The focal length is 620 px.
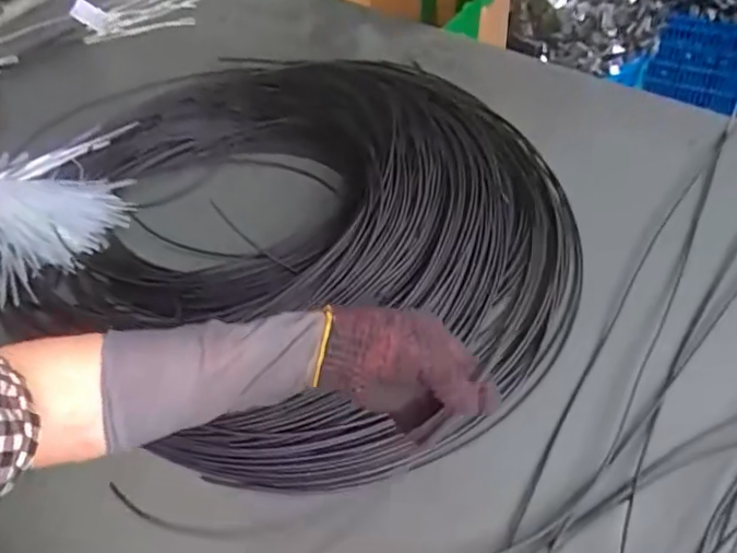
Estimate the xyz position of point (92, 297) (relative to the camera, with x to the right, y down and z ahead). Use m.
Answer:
(-0.325, 0.025, 0.746)

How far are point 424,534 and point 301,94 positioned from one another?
26.22 inches

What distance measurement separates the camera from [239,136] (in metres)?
0.91

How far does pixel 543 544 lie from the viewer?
50.6 centimetres

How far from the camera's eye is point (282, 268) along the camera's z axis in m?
0.70

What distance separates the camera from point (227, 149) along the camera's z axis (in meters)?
0.92

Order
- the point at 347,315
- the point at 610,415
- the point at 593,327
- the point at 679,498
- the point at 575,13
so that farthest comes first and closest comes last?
the point at 575,13
the point at 593,327
the point at 610,415
the point at 679,498
the point at 347,315

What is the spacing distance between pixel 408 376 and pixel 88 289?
468 mm

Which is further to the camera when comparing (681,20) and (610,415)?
(681,20)

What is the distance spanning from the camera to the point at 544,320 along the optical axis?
0.67 metres

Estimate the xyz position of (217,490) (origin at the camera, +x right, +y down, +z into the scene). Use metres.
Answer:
(-0.139, 0.198, 0.582)

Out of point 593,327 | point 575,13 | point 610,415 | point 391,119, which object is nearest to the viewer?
point 610,415

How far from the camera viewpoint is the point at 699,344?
24.74 inches

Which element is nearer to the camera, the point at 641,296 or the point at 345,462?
the point at 345,462

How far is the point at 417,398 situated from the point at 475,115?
0.48 metres

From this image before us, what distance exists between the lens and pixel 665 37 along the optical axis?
171.5 centimetres

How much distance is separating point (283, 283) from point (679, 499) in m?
0.44

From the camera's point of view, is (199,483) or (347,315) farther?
(199,483)

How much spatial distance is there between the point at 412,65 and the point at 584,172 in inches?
12.83

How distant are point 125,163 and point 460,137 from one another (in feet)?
1.57

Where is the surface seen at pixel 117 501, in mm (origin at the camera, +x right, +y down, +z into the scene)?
(-231, 207, 582)

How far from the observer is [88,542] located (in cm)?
56.1

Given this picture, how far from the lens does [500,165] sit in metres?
0.78
